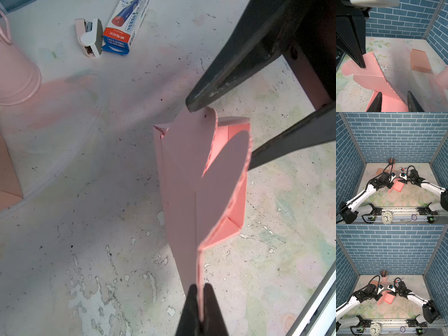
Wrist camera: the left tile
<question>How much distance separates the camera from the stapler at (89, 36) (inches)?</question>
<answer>14.9 inches</answer>
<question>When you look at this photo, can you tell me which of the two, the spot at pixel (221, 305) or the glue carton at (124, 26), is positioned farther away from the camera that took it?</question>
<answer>the glue carton at (124, 26)</answer>
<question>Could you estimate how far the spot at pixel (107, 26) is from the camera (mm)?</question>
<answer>398 millimeters</answer>
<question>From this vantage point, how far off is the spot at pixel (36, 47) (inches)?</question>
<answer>16.1 inches</answer>
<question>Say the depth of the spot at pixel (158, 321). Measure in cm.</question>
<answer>26.0 centimeters</answer>
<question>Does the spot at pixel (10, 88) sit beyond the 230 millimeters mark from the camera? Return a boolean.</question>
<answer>true</answer>
